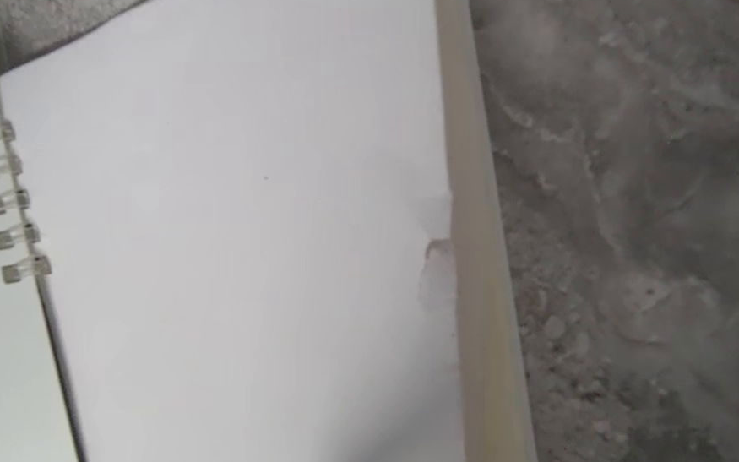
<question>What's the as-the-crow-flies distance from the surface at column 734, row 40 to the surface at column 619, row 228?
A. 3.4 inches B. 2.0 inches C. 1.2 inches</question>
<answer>C.</answer>
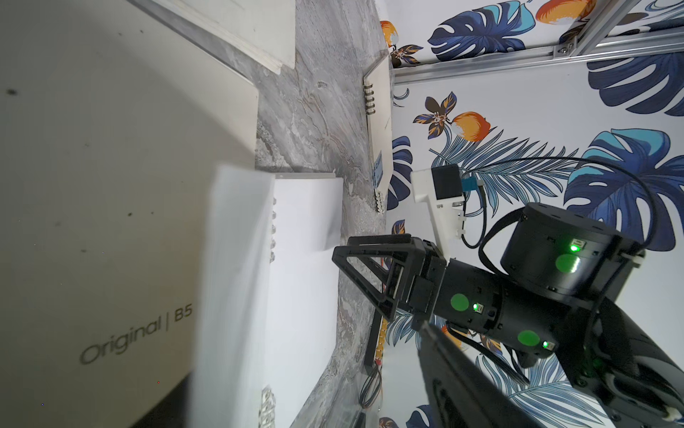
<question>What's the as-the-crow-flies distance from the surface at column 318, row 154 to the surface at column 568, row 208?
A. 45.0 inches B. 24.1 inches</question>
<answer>B.</answer>
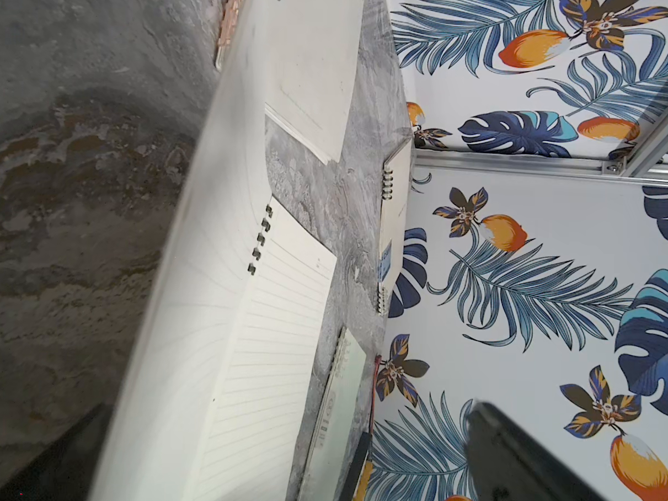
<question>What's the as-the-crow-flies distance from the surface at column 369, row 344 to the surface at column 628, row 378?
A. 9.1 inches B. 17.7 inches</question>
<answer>B.</answer>
